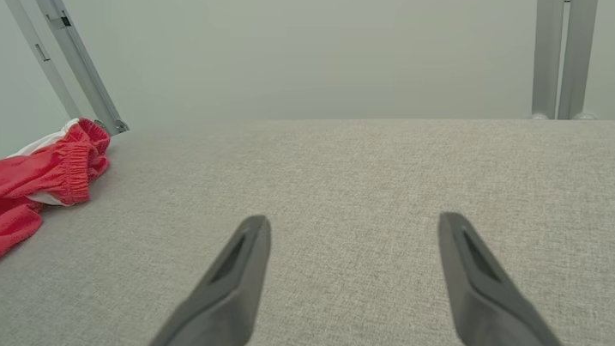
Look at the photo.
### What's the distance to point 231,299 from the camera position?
81 mm.

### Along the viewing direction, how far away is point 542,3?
575 mm.

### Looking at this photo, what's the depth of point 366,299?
232 mm.

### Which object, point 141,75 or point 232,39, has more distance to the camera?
Point 141,75.

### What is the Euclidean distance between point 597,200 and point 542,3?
431 mm.

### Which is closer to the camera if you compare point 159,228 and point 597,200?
Point 597,200.

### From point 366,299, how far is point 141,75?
923 mm.

